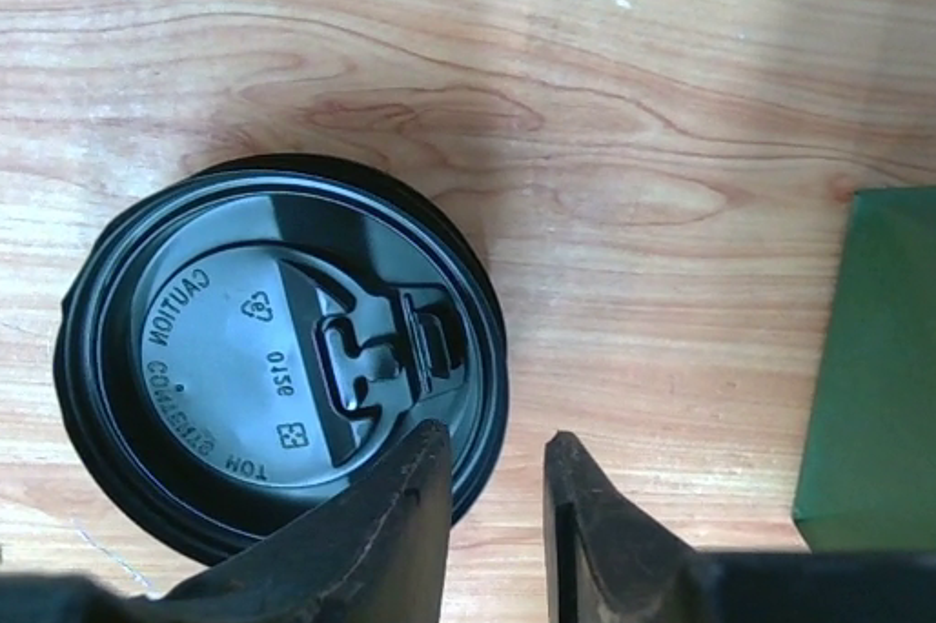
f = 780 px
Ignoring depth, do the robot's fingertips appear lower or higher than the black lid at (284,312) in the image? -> Lower
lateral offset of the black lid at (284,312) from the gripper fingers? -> 4.4cm to the left
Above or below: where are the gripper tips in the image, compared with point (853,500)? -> Above
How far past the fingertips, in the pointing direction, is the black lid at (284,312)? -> Approx. 2.7cm
